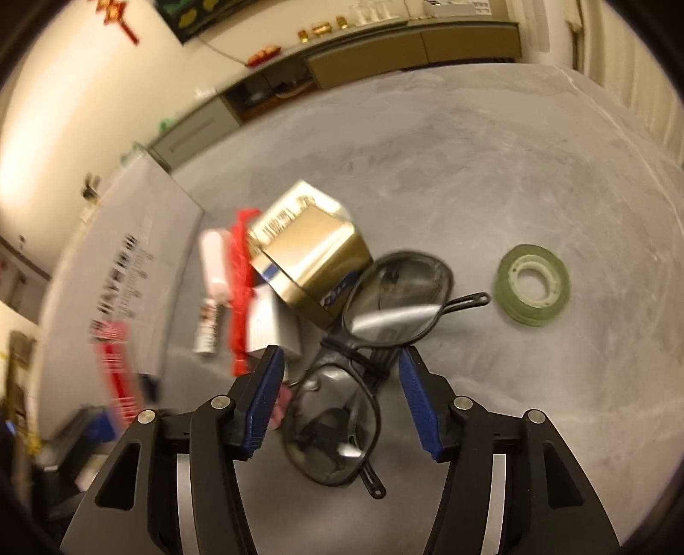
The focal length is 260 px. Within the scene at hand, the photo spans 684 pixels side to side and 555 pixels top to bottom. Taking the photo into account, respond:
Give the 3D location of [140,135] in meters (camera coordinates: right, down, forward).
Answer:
(-1.547, -1.150, 1.376)

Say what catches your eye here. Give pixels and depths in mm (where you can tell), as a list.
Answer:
- shiny gold box (312, 260): 136 mm
- white printed carton (295, 200)

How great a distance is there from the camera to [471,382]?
0.122 meters

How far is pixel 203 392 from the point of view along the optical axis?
7.13 inches

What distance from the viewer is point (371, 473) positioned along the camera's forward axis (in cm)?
11.3

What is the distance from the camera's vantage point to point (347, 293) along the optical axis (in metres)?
0.151

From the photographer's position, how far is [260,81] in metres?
1.260

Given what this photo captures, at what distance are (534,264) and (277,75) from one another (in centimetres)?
176.1

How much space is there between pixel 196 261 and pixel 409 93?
1.138 ft

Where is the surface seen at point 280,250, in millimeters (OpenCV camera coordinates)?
(-33, -19, 147)

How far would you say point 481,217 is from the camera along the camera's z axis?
164 mm

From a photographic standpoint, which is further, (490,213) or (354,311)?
(490,213)

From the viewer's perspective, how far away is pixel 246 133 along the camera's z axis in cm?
40.3

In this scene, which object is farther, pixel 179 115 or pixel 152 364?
pixel 179 115

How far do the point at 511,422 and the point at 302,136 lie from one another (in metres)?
0.359

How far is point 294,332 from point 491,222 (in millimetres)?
155

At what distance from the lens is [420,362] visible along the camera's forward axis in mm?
99
